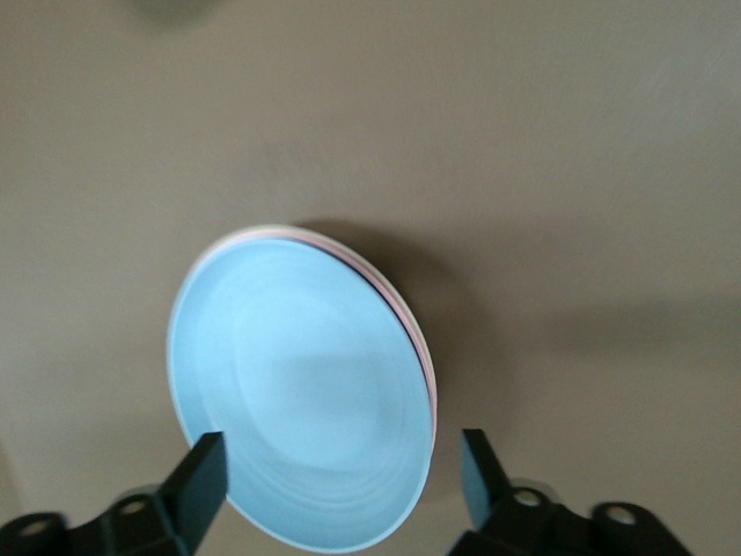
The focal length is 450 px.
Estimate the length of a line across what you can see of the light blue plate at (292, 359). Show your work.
True size ~ 18.5 cm
Opposite edges: (207, 256), (395, 527)
Apparent size = sqrt((395 - 207)**2 + (527 - 256)**2) = 330 px
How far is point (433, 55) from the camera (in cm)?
23.9
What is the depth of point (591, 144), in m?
0.220
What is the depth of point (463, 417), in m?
0.275
